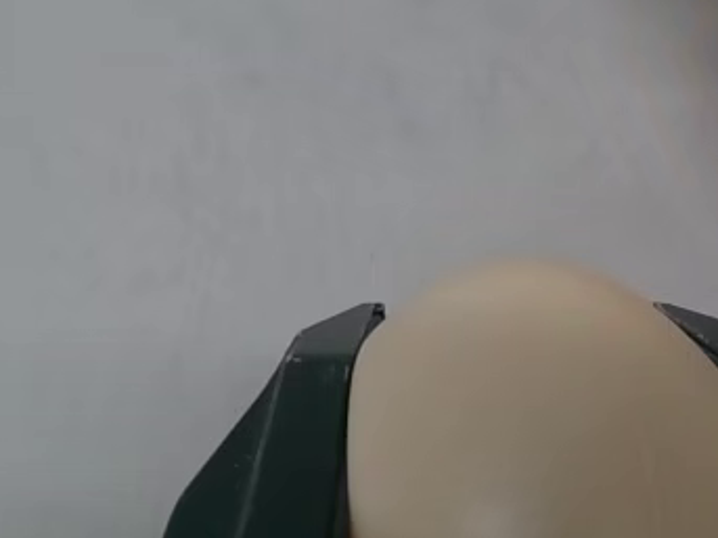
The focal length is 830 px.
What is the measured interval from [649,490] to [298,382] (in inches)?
1.32

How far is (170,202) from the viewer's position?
0.402 feet

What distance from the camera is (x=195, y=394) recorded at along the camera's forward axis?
0.102 metres

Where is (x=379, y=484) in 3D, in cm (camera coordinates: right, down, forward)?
(0.2, 1.7, 6.4)

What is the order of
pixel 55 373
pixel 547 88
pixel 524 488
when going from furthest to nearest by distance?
pixel 547 88 > pixel 55 373 > pixel 524 488

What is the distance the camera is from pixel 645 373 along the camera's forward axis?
6.6 cm

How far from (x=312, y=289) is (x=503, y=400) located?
5.1 centimetres

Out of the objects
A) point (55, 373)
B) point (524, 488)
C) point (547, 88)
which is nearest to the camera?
point (524, 488)

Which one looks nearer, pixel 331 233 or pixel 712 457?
pixel 712 457

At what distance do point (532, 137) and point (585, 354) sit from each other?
0.064m

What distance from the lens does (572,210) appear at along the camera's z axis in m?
0.115

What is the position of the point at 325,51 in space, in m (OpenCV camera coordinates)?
(-0.005, -0.036, 0.138)

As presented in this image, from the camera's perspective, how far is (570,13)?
0.139m

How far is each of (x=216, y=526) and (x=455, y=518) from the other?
0.018 m

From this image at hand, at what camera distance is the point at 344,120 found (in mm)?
129

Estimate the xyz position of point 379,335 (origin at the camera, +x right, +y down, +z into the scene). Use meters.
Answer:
(0.002, 0.006, 0.078)

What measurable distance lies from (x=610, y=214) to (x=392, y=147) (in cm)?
3.4

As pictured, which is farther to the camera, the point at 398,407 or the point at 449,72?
the point at 449,72

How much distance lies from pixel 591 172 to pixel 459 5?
4.2 centimetres

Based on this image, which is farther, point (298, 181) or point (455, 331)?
point (298, 181)

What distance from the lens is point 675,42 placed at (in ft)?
0.436

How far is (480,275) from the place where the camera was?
0.076m

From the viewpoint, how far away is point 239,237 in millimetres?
118
